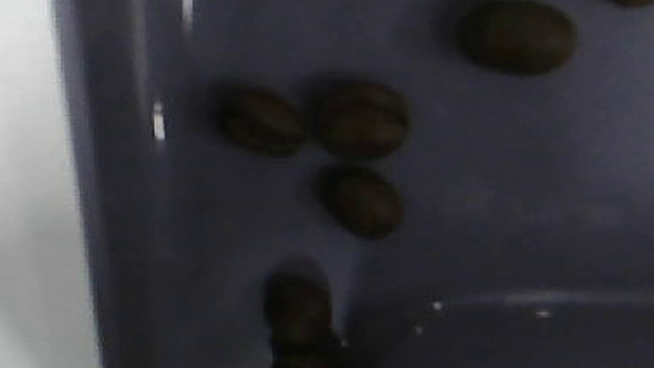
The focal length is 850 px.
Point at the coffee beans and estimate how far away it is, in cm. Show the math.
Location: (358, 124)
Endpoints: (312, 110), (409, 131)
Apparent size = sqrt((409 - 312)^2 + (131 - 110)^2) = 99 px
Real size: about 1.1 cm
Depth = focal length * real size / apparent size = 850 * 1.1 / 99 = 9.4 cm
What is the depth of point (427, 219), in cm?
10.4
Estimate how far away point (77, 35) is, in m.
0.095
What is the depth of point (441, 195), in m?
0.103
